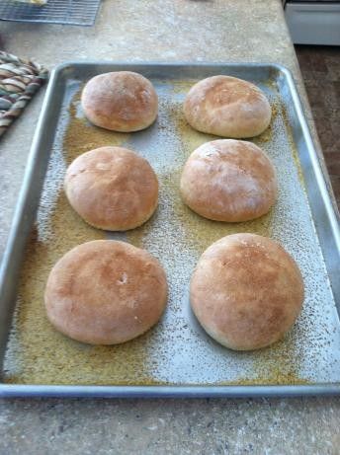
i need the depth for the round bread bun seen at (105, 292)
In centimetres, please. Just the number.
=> 60.4
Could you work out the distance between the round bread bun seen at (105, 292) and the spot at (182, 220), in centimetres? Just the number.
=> 15.7
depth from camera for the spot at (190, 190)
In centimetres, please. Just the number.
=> 72.3
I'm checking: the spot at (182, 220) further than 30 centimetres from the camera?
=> Yes
